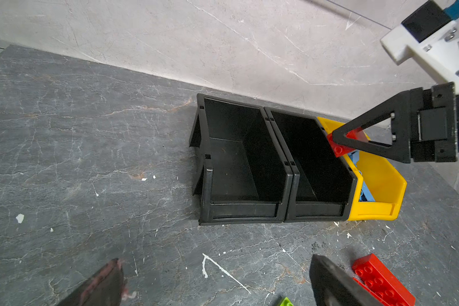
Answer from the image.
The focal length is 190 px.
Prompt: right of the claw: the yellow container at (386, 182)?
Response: yes

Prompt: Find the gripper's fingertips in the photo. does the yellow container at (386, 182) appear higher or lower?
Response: higher

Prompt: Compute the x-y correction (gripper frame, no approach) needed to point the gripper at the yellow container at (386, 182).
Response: right 312 mm, down 102 mm

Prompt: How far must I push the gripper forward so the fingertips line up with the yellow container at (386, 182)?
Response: 236 mm

